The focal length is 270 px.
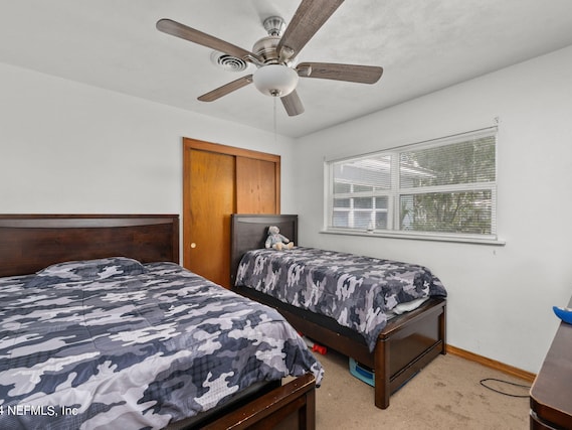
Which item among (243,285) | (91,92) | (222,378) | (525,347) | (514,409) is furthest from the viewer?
(243,285)

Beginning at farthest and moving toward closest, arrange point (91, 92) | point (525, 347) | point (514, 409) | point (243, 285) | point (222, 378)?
1. point (243, 285)
2. point (91, 92)
3. point (525, 347)
4. point (514, 409)
5. point (222, 378)

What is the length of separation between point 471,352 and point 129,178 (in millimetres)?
3595

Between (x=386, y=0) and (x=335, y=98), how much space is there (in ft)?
4.14

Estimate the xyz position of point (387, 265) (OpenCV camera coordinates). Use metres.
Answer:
(0.98, 0.49, 2.60)

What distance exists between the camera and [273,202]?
3.99 m

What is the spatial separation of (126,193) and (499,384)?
3.61 metres

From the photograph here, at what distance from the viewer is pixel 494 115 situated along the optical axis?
2.25 metres

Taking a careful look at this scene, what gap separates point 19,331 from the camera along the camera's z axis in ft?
3.73

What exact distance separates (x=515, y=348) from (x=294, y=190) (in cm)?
305

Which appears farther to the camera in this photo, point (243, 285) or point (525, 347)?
point (243, 285)

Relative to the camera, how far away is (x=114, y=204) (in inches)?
105

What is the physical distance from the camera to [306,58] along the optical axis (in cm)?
205

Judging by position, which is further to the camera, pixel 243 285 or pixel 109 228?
pixel 243 285

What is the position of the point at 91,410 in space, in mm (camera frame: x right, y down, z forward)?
(-582, 586, 819)

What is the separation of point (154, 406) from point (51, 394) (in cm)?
29

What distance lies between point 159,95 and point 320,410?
3057mm

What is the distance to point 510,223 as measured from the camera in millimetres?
2173

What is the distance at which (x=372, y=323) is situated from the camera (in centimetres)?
184

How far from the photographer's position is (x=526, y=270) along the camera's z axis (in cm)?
209

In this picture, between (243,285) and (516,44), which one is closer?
(516,44)

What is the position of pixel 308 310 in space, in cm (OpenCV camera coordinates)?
(20, 85, 240)

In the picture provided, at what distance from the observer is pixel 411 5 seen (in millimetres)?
1532
